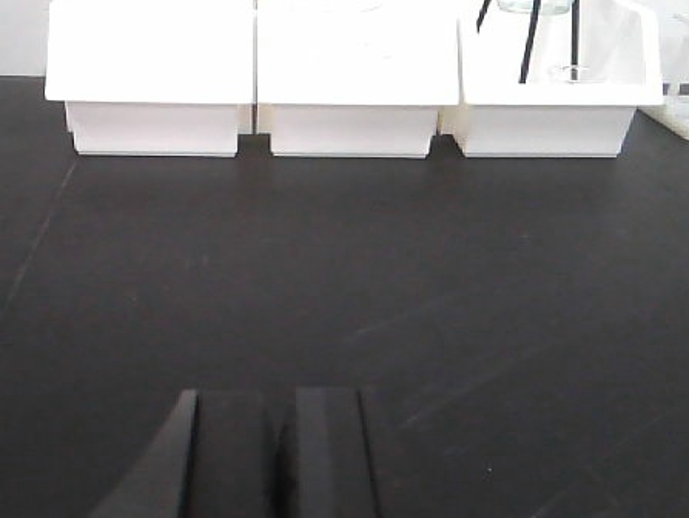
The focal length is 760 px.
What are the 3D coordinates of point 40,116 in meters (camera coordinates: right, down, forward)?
(-0.265, -0.125, 0.645)

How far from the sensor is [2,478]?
0.975ft

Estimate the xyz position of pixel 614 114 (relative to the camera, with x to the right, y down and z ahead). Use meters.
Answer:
(0.209, -0.113, 0.616)

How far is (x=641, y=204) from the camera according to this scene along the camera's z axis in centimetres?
56.7

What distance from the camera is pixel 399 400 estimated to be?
36.0 centimetres

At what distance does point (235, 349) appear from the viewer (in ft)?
1.25

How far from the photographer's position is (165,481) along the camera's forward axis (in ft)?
0.28

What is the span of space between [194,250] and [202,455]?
14.98 inches

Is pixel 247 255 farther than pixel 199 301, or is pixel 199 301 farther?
pixel 247 255

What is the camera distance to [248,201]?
20.84 inches

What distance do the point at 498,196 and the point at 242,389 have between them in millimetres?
281

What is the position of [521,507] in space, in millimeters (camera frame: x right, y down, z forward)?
(69, 98, 310)

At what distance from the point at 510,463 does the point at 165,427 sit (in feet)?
0.84

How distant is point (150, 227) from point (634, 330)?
0.29m

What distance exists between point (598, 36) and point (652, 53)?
0.07 m

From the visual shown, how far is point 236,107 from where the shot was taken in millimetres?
567

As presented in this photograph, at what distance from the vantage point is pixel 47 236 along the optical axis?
465mm

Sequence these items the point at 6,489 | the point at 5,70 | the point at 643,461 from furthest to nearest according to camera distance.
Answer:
the point at 5,70
the point at 643,461
the point at 6,489

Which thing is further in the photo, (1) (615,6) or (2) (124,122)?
(1) (615,6)

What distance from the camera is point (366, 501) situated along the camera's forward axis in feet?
0.28

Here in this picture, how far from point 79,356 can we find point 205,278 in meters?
0.09

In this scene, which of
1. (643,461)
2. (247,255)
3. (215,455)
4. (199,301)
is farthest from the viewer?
(247,255)

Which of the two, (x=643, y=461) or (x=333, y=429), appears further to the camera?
(x=643, y=461)
